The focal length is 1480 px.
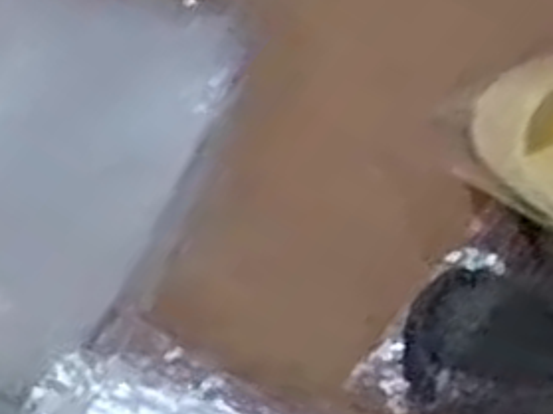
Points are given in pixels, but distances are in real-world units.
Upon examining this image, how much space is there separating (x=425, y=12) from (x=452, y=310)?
1.537 ft

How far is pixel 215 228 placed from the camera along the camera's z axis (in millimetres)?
909

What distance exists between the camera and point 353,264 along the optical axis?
935 millimetres

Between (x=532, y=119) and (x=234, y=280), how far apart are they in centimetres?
20.7

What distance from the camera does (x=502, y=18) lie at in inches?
50.25

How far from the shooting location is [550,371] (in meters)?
0.835

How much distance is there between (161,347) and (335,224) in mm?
138

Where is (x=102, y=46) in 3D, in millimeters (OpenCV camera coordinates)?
(-118, -109, 1023)

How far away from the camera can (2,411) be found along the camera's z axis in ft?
2.928

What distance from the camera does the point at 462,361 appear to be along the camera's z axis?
0.857m

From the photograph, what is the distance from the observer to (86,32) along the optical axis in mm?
1024

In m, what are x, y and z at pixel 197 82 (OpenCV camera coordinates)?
(-0.053, -0.084, 1.014)

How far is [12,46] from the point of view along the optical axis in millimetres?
1021

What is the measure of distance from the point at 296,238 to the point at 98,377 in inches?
5.95

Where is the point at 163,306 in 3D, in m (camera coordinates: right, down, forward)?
(-0.068, 0.060, 0.901)

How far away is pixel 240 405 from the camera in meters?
0.865

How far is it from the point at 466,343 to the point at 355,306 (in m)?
0.097
